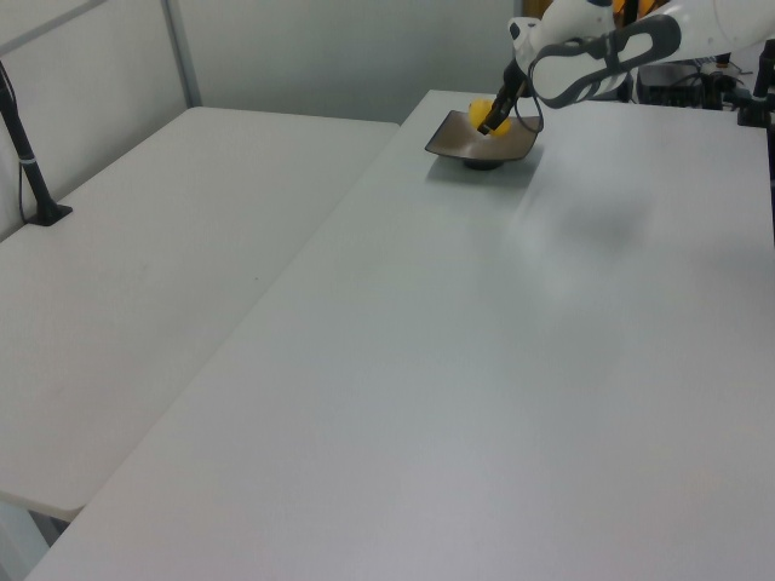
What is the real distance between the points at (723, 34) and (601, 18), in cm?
23.3
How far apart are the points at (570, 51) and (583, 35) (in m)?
0.10
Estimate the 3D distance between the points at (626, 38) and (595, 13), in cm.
14.0
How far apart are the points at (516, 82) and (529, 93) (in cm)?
3.6
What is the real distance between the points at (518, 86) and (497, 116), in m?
0.07
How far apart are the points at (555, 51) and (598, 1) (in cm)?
11.8
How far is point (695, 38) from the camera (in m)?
1.05
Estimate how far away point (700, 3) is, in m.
1.03
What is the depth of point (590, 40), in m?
1.22
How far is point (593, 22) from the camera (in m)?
1.22
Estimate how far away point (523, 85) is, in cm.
137.0
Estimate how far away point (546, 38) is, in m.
1.28
